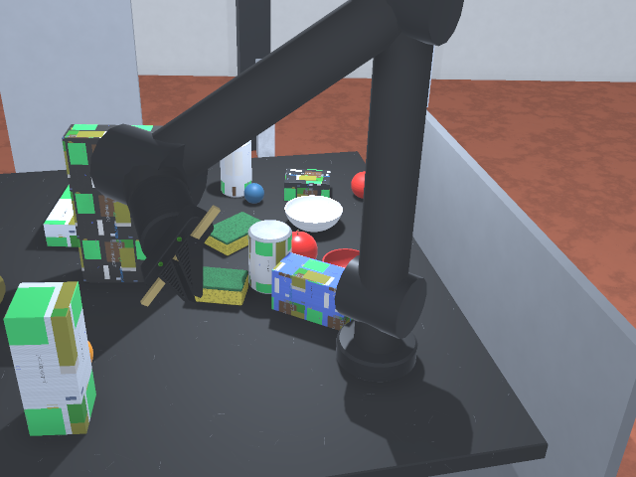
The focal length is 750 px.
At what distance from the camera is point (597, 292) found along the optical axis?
1056mm

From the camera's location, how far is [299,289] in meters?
1.201

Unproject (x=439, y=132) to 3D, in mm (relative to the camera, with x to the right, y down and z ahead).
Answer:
(253, -220, 1551)

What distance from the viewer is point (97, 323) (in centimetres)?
120.1

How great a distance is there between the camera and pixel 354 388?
1.087 meters

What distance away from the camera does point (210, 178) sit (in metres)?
1.667

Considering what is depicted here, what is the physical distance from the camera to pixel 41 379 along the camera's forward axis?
0.940m

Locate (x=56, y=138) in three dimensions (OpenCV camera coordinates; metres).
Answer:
(-0.972, -0.371, 2.772)

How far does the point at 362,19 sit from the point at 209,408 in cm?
56.2

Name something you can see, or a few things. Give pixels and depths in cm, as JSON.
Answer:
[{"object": "box", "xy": [307, 290], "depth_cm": 119.4}, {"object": "sponge", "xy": [232, 234], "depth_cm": 139.9}]

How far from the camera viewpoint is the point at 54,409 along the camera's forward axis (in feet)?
3.174

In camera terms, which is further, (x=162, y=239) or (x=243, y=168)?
(x=243, y=168)

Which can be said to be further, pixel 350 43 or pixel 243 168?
pixel 243 168

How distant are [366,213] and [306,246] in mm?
329

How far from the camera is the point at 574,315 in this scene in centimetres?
109.2

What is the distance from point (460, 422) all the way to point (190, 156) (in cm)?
52.0

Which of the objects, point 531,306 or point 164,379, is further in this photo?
point 531,306

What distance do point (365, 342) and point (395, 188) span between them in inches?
10.15
